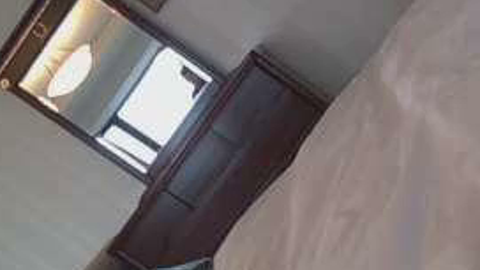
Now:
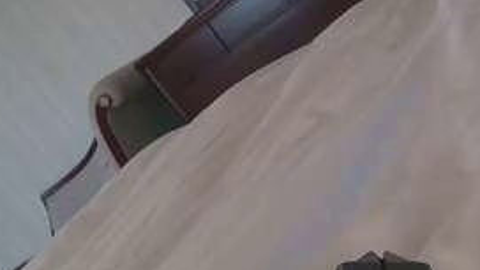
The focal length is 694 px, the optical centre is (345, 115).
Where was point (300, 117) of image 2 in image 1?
[329, 222]
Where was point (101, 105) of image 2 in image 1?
out of view
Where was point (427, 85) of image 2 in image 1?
[431, 158]
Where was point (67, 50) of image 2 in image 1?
[33, 260]
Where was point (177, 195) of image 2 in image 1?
out of view
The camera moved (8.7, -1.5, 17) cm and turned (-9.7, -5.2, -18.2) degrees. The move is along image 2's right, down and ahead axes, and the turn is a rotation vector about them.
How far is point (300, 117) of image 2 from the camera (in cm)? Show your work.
In image 1: (329, 222)
Lens distortion: small
Corrected for the turn = (329, 222) rotated by (9.7, 5.2, 18.2) degrees = (377, 105)
Shift in x = 377 - 300 = 77 px
Pixels from centre = 377 - 345 = 32 px
Depth = (focal length * move right - pixels from centre * move ahead) / shift = (694 * 8.7 - 32 * 17) / 77 = (6037.8 - 544) / 77 = 5493.8 / 77 = 71.3 cm
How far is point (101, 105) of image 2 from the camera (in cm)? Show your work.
In image 1: out of view, so can't triangulate
Depth: about 287.2 cm
